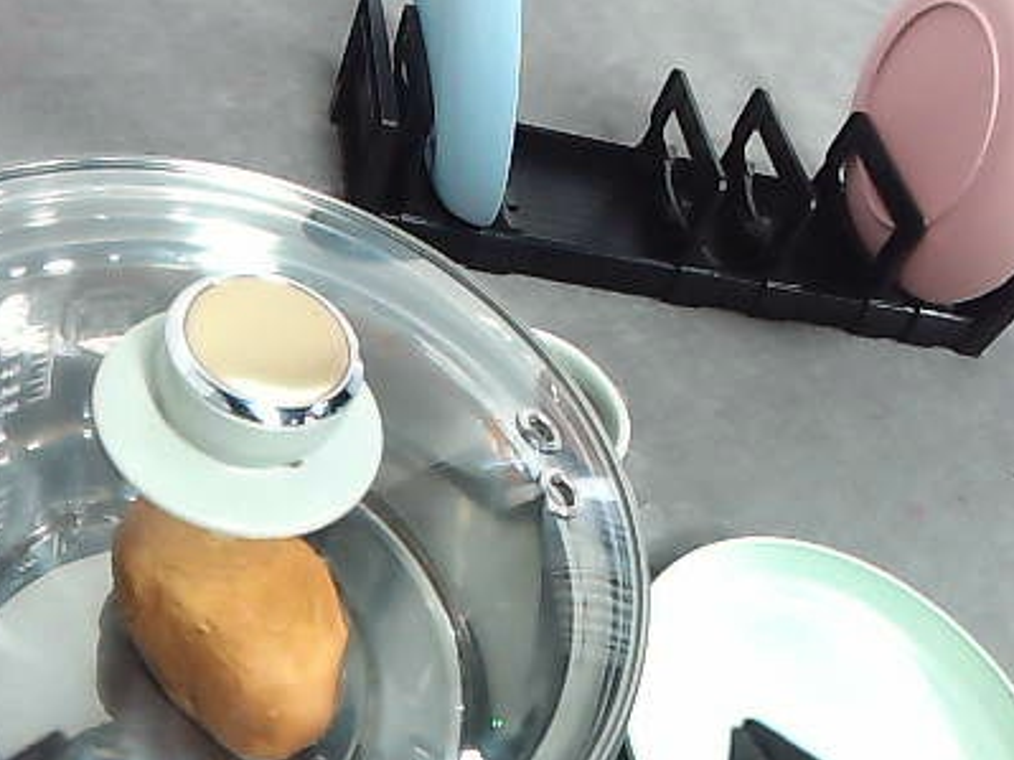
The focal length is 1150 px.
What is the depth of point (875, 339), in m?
0.70
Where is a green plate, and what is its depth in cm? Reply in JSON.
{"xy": [847, 712], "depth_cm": 51.1}
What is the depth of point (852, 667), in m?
0.53
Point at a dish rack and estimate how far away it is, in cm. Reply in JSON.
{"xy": [695, 204], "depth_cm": 65.3}
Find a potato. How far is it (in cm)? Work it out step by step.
Location: (240, 636)
Edge pixels: (121, 612), (343, 666)
Size in the image = sqrt((343 - 121)**2 + (666 - 612)**2) = 228 px
True size ~ 7.1 cm
Distance from the camera = focal length * true size / size in the image = 1150 * 7.1 / 228 = 35.8 cm
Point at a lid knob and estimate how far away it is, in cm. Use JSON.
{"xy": [257, 367], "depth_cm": 25.6}
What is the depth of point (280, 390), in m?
0.26
